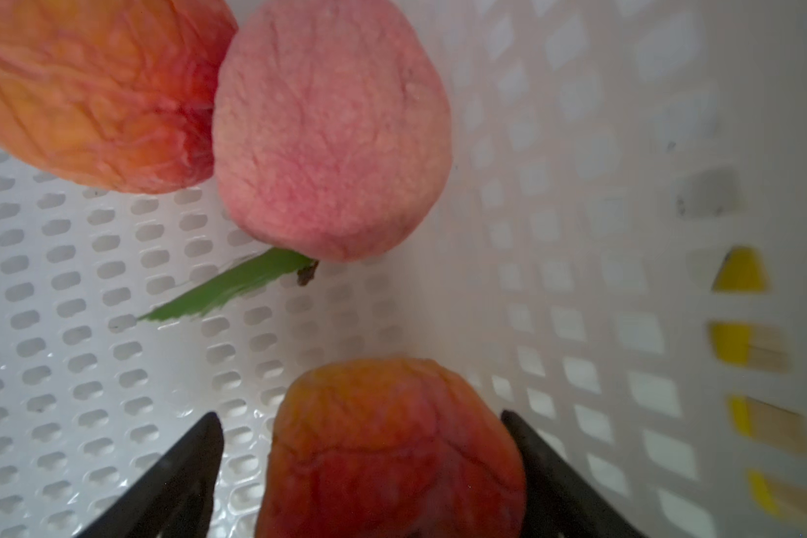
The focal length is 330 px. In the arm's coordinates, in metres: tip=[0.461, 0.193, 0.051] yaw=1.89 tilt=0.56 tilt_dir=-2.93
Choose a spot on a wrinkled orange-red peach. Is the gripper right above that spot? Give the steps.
Wrinkled orange-red peach: at (390, 454)
Where the gripper would land: (360, 428)
Error right in the image ≈ 0.004 m
Error up in the image ≈ 0.007 m (measured in the arm's xy plane; from this camera angle, the point appears below the landing spot)
Image right, in the arm's axes = (cos(yaw), sin(yaw)) = (cos(1.89), sin(1.89)) = (-0.314, 0.949)
Image up, in the arm's axes = (-sin(yaw), cos(yaw)) = (-0.949, -0.314)
Move = error right * image right + error up * image up = 0.004 * (-0.314, 0.949) + 0.007 * (-0.949, -0.314) = (-0.008, 0.002) m
Target = tip + move = (0.461, 0.193) + (-0.008, 0.002) = (0.453, 0.195) m
Distance to move = sqrt((-0.008)^2 + 0.002^2) = 0.008 m
Lined up (within 0.02 m)? 0.008 < 0.02, so yes
